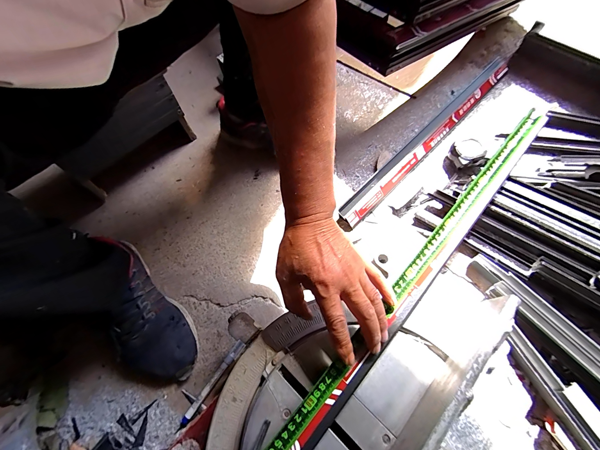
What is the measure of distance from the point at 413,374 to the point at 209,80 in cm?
86.7

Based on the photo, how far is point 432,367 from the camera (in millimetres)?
335

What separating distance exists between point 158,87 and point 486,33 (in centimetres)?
84.7

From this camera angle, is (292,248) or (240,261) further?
(240,261)

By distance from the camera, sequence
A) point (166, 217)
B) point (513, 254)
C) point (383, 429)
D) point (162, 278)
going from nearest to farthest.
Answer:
1. point (383, 429)
2. point (513, 254)
3. point (162, 278)
4. point (166, 217)

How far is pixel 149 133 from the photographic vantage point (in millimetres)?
595

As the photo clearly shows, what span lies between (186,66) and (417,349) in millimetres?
921

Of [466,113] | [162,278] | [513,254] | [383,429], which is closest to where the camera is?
[383,429]

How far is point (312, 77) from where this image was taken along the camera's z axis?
0.866 ft

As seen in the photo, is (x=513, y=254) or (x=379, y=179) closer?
(x=513, y=254)

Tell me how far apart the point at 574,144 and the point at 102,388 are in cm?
100.7

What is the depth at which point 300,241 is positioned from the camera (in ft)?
1.017

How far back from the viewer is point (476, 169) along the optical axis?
0.576 meters

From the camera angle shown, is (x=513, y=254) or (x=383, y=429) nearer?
(x=383, y=429)

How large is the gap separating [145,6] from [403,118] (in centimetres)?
58.7

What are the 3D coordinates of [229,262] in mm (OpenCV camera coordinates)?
(-137, 73, 524)

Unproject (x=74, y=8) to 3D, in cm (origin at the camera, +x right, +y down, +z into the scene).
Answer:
(-16.6, -16.0, 19.9)

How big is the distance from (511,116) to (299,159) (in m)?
0.708

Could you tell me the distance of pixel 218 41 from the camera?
0.823 meters

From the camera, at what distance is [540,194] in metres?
0.477

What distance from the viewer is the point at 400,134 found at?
0.637 metres

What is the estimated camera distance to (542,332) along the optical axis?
0.385 m

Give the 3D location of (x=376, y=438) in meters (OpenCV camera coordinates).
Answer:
(0.086, 0.241, 0.306)
